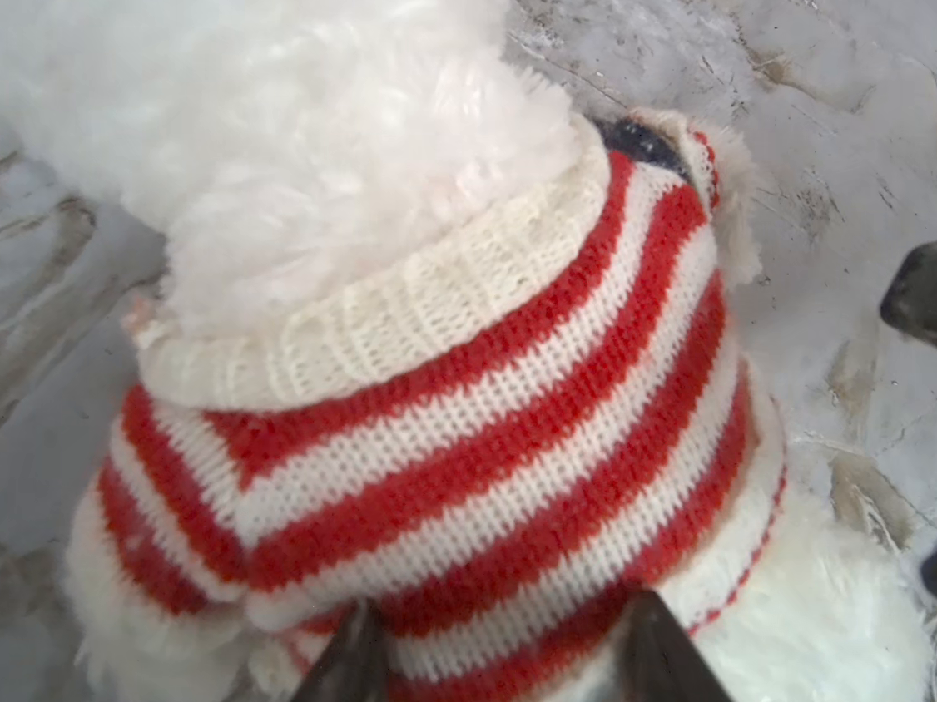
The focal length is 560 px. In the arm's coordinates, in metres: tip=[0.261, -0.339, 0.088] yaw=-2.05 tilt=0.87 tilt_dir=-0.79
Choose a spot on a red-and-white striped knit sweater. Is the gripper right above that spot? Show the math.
Red-and-white striped knit sweater: pixel (507, 485)
Where the gripper would land: (500, 637)
Gap right in the image ≈ -0.004 m
Gap up in the image ≈ 0.021 m
Image right, in the arm's axes = (cos(yaw), sin(yaw)) = (cos(-2.05), sin(-2.05)) = (-0.461, -0.887)
Image up, in the arm's axes = (-sin(yaw), cos(yaw)) = (0.887, -0.461)
Move = gap right * image right + gap up * image up = -0.004 * (-0.461, -0.887) + 0.021 * (0.887, -0.461) = (0.020, -0.006) m
Goal = tip + move = (0.261, -0.339) + (0.020, -0.006) = (0.281, -0.345) m
Distance to move = sqrt(0.020^2 + (-0.006)^2) = 0.021 m
Lined up (within 0.02 m)? 0.021 >= 0.02, so no
